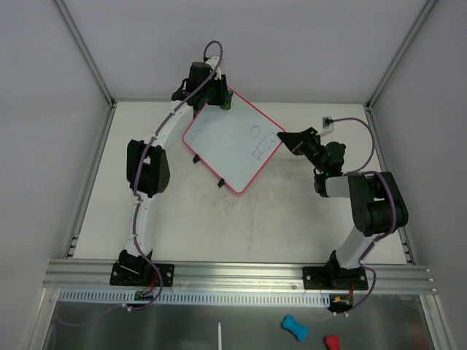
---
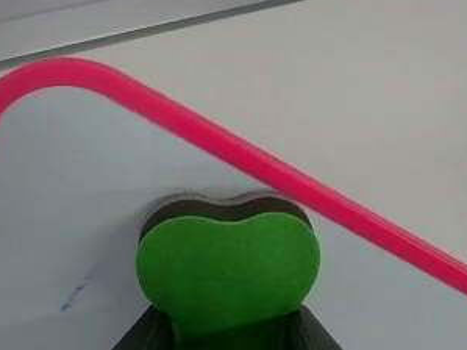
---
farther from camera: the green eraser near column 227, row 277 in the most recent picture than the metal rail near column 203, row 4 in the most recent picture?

No.

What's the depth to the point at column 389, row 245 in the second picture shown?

About 146 millimeters from the camera.

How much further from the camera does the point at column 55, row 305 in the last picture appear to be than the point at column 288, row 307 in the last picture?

I'd say 27 millimeters.

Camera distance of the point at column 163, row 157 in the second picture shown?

I'd say 141 millimeters.

